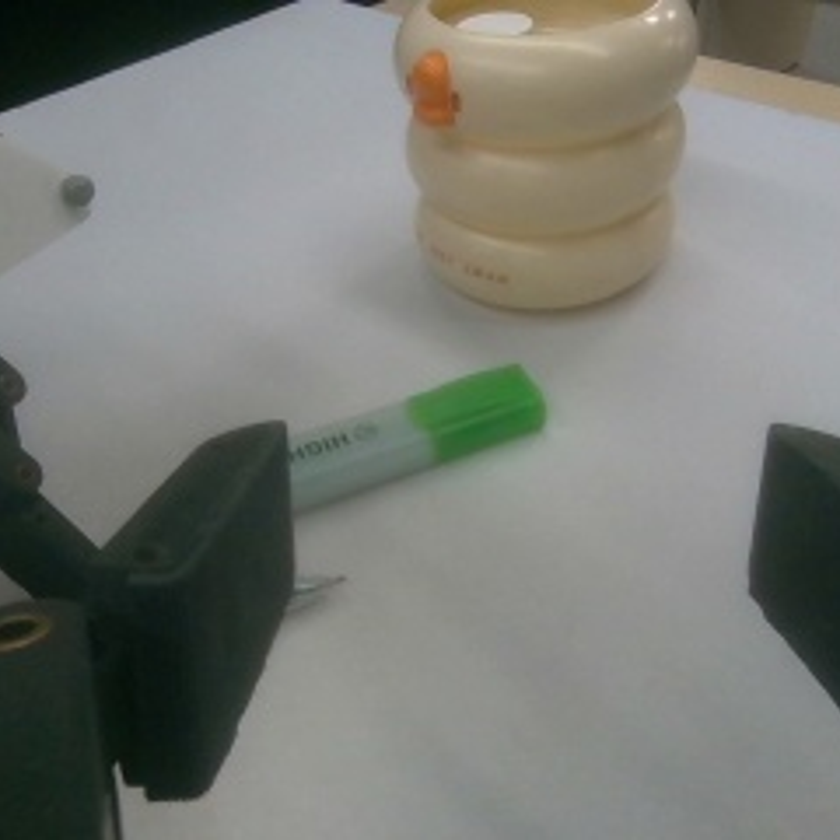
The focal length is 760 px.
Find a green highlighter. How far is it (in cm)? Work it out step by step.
Location: (484, 411)
Edges: (401, 402), (424, 468)
Apparent size = sqrt((424 - 401)^2 + (468 - 402)^2) = 70 px
Physical size ≈ 2.2 cm
Depth = focal length * physical size / apparent size = 760 * 2.2 / 70 = 23.9 cm
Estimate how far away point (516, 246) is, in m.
0.270
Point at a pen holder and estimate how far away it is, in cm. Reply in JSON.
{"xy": [544, 78], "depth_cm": 22.6}
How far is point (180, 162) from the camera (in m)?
0.403
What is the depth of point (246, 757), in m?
0.180
